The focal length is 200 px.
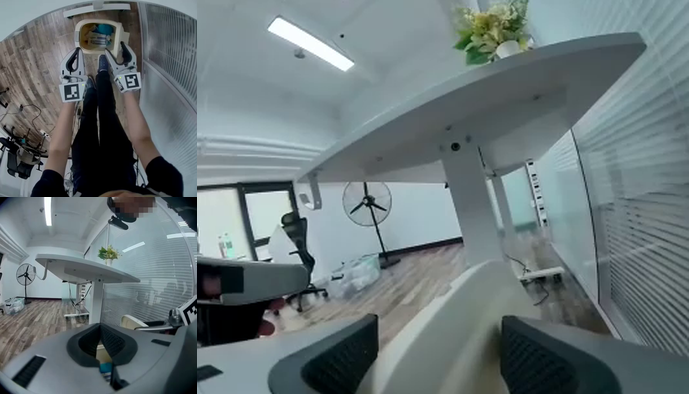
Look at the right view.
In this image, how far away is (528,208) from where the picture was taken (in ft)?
8.136

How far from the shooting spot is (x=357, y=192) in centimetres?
267.0

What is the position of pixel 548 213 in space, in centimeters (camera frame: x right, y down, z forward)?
(92.0, 13.5, 158.9)

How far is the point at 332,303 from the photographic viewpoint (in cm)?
156.1

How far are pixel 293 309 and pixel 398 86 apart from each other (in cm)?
344.1

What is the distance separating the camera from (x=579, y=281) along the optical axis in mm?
905

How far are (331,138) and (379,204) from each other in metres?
1.711

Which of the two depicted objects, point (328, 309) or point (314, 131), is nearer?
point (328, 309)

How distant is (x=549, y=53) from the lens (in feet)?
0.560

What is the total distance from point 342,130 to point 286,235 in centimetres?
226.1

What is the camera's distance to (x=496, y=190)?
113.9 centimetres

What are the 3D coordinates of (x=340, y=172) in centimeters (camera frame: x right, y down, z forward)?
(-20.0, -5.1, 36.2)

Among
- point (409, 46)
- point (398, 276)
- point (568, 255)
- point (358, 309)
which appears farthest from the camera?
point (409, 46)

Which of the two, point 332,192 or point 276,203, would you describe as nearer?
point 276,203

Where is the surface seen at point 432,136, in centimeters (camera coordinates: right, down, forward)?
(-1.7, -10.2, 32.4)

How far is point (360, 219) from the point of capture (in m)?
2.688

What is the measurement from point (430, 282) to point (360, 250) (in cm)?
216.7

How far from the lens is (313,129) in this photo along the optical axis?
9.550ft

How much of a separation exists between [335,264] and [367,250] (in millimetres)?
613

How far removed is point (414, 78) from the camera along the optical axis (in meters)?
2.981

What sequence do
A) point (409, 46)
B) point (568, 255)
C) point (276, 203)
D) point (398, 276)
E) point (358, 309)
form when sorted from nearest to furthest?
1. point (568, 255)
2. point (358, 309)
3. point (398, 276)
4. point (276, 203)
5. point (409, 46)

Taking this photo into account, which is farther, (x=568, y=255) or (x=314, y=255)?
(x=314, y=255)

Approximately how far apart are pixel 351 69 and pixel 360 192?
6.266 feet
